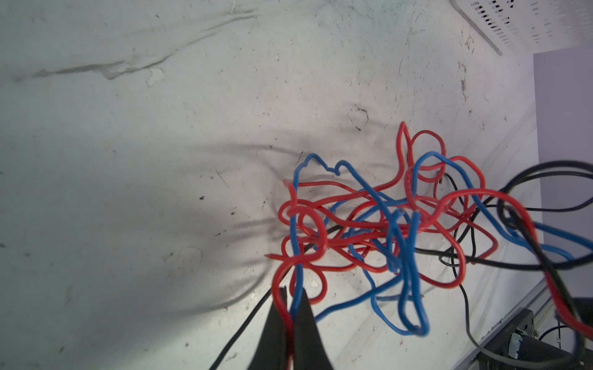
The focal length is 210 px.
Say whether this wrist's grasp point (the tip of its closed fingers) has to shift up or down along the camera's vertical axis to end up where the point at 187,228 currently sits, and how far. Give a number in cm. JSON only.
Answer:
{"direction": "up", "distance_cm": 2.8}

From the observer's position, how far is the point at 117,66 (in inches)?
4.00

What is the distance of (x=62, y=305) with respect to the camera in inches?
3.53

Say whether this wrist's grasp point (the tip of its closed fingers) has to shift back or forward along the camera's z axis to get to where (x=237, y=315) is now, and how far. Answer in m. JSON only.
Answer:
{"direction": "forward", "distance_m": 0.032}

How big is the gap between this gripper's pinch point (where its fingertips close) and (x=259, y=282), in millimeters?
44

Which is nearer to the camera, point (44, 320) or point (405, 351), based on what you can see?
point (44, 320)

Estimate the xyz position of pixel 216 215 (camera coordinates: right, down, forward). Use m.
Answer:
(-0.043, 0.018, 0.122)

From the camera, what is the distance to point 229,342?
123 mm

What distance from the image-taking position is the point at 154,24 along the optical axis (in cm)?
10.9

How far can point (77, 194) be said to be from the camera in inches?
3.66

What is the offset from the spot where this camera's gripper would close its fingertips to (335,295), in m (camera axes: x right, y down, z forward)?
(0.035, 0.032, 0.069)

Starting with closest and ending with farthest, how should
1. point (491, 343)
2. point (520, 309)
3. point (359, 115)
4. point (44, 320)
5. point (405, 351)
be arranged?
point (44, 320) → point (359, 115) → point (405, 351) → point (491, 343) → point (520, 309)

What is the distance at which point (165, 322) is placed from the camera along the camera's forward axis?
10.8 cm

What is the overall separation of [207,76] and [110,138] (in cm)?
5.8

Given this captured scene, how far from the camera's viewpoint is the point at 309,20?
0.522ft

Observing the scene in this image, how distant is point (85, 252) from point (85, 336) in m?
0.035

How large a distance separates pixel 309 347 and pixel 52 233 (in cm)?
11.3

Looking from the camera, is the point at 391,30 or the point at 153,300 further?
the point at 391,30

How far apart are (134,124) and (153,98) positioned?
0.016 meters

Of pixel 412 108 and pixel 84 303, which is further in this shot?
pixel 412 108

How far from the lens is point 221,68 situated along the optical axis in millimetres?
126

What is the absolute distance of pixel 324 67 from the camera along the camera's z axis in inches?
6.49

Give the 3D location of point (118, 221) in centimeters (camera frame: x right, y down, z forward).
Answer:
(-8.3, 1.8, 10.0)

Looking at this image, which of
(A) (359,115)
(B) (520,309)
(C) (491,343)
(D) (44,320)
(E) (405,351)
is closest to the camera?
(D) (44,320)

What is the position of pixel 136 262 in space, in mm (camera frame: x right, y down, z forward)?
(-76, 37, 103)

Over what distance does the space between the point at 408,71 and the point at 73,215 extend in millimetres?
284

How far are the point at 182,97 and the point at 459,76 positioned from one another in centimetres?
34.1
